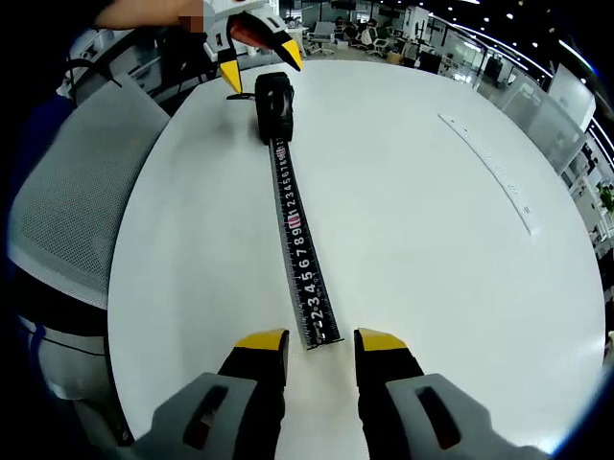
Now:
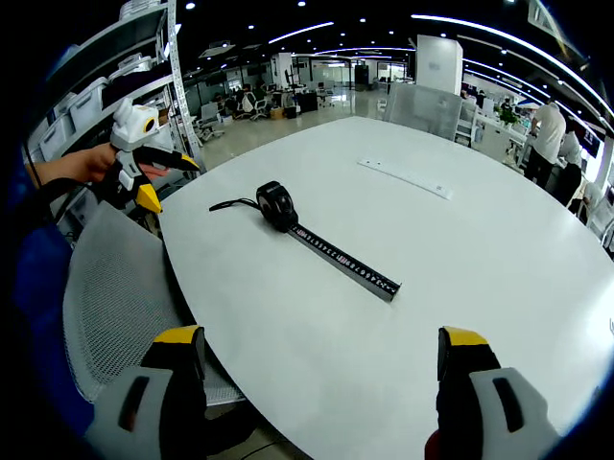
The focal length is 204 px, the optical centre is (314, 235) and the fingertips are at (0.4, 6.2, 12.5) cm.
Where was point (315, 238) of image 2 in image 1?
[289, 166]
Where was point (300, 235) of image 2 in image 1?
[277, 154]
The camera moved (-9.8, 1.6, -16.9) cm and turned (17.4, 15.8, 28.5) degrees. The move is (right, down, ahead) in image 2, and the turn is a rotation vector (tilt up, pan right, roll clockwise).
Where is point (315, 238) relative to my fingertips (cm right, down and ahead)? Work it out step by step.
Same point in image 1: (289, 166)
Lens distortion: small
Corrected for the turn = (289, 166) rotated by (-17.4, -15.8, -28.5) degrees = (216, 260)
Shift in x = 216 - 315 = -99 px
Pixels from centre = 216 - 314 = -98 px
Depth = (focal length * move right - pixels from centre * move ahead) / shift = (204 * (-9.8) - (-98) * (-16.9)) / (-99) = (-1999.2 - 1656.2) / (-99) = -3655.4 / (-99) = 36.9 cm
Right of the camera = (x - centre x) * depth / focal length = (315 - 314) * 36.9 / 204 = 0.2 cm
Down from the camera = (y - centre y) * depth / focal length = (238 - 235) * 36.9 / 204 = 0.5 cm
From the fingertips = (right, down, depth) - fingertips = (0.2, 0.5, 36.9) - (0.4, 6.2, 12.5) = (-0.2, -5.7, 24.4) cm
Is that point where the fingertips would close? no
